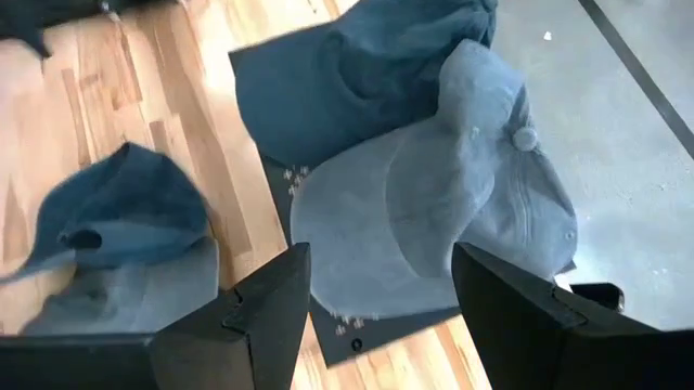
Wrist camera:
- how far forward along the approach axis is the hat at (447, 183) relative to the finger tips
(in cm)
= 11.7
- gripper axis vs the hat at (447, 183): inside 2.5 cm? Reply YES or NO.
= NO
